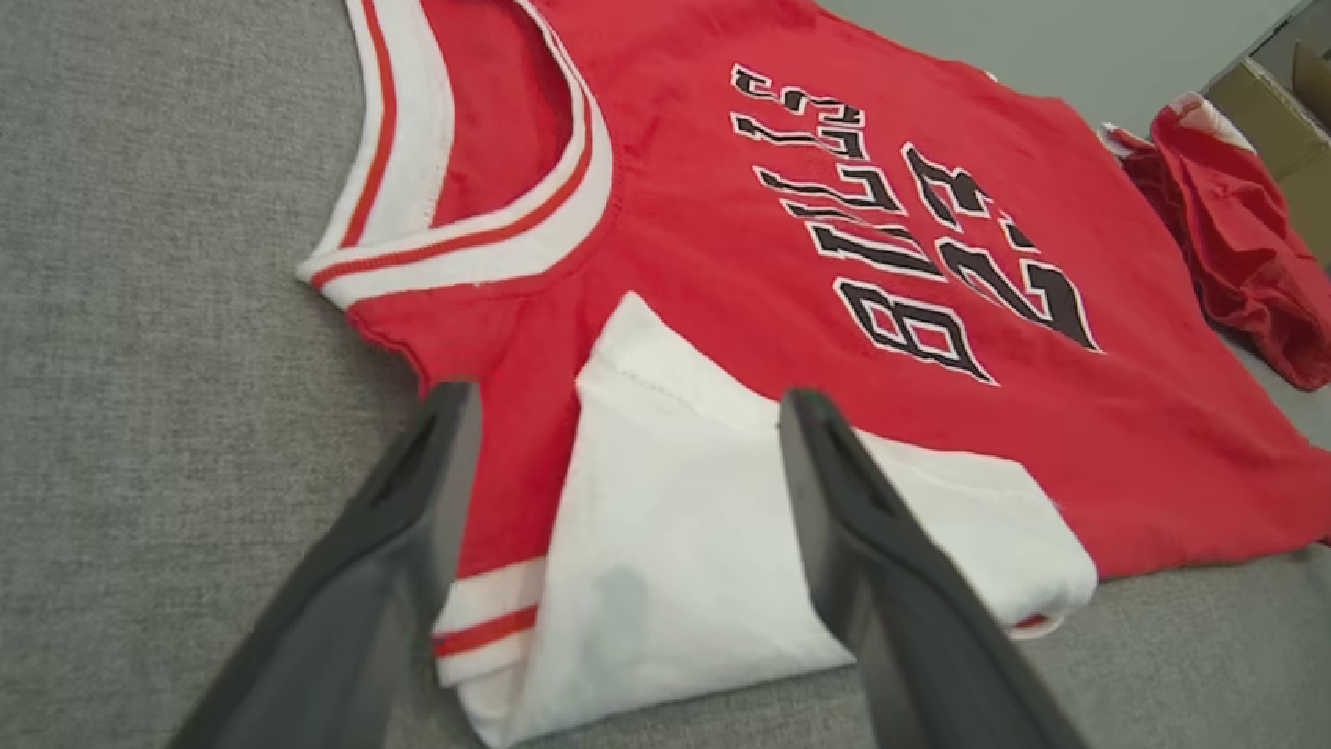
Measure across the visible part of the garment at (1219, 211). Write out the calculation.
Physical size ≈ 17.3 cm
Opposite edges: (1162, 112), (1321, 386)
Apparent size = sqrt((1321 - 1162)^2 + (386 - 112)^2) = 317 px
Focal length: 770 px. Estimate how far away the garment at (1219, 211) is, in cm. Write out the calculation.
Distance = focal length * physical size / apparent size = 770 * 17.3 / 317 = 42.0 cm
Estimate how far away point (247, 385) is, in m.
0.13
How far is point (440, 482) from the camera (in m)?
0.09
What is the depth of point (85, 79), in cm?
15.2
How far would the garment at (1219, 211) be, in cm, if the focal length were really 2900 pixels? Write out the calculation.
Distance = focal length * physical size / apparent size = 2900 * 17.3 / 317 = 158.3 cm
